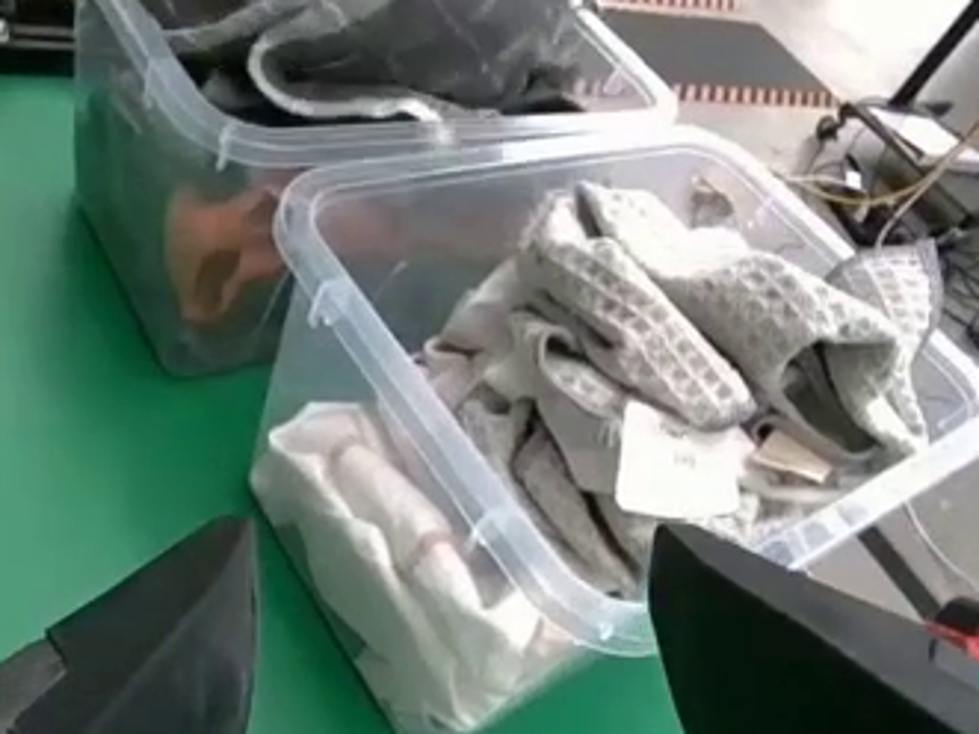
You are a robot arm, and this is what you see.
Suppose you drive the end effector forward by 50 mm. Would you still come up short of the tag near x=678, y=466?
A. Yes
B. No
A

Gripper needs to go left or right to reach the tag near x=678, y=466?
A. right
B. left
A

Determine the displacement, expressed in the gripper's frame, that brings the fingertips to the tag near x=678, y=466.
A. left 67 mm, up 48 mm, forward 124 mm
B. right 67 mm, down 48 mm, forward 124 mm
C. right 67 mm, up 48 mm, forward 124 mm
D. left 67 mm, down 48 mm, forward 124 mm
B

